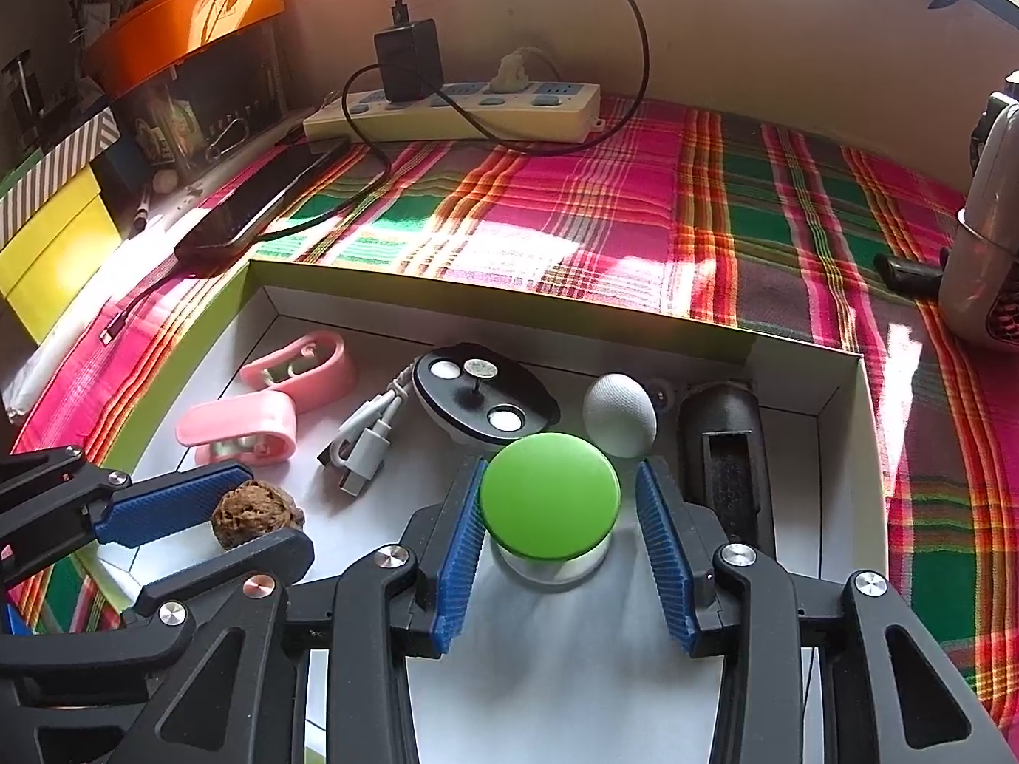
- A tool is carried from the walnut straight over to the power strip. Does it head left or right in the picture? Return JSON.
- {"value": "right"}
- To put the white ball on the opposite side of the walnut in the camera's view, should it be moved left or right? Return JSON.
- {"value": "left"}
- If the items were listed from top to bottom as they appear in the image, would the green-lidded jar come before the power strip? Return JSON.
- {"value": "no"}
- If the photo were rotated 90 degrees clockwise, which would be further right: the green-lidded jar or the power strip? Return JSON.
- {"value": "the power strip"}
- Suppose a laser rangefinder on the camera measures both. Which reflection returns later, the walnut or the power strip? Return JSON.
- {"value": "the power strip"}
